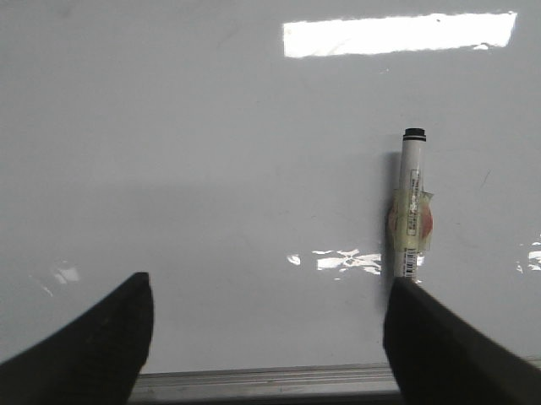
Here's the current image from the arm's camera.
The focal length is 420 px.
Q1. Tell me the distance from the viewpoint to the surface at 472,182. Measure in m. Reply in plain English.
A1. From the lens, the surface at 472,182 is about 0.31 m away.

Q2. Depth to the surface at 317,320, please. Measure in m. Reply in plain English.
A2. The camera sees the surface at 317,320 at a depth of 0.30 m.

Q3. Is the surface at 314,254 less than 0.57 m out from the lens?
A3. Yes.

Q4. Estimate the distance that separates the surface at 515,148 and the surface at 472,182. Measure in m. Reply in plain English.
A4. The surface at 515,148 and the surface at 472,182 sit about 0.04 m from each other.

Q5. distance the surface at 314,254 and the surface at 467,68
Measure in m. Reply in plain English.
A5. Going straight from the surface at 314,254 to the surface at 467,68 covers 0.18 m.

